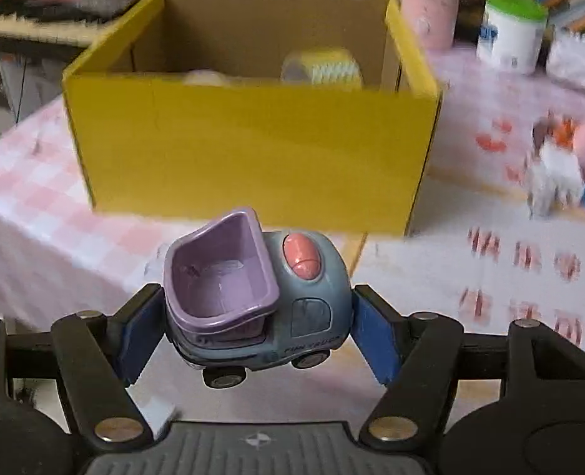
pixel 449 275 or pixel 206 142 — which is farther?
pixel 449 275

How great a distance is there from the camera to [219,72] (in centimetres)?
46.8

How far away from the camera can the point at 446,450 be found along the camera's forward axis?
0.182ft

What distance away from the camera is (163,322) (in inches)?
4.88

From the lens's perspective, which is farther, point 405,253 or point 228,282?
point 405,253

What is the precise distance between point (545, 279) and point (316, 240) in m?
0.263

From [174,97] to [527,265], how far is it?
279mm

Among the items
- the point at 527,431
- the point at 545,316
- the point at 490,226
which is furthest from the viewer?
the point at 490,226

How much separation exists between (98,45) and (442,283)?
297 millimetres

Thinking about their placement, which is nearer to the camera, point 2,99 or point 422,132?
point 422,132

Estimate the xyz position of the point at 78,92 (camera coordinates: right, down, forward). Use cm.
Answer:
(-13.6, -9.1, 26.4)

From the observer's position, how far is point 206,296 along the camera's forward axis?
0.128 m

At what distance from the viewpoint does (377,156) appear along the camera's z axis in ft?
0.941

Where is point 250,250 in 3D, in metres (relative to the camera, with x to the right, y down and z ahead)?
(-0.011, 0.004, 0.128)

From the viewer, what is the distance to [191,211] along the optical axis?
0.332 metres

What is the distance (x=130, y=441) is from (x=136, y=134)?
261mm

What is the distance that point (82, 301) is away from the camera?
34.1 centimetres

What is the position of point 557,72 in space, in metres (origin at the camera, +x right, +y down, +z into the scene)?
(0.380, -0.218, 0.551)

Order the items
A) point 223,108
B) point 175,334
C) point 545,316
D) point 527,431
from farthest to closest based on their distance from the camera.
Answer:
1. point 545,316
2. point 223,108
3. point 175,334
4. point 527,431

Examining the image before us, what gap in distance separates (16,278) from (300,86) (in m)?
0.331

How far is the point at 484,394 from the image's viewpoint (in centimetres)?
24.9

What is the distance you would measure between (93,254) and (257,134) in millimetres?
145

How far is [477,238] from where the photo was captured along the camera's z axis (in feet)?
1.125
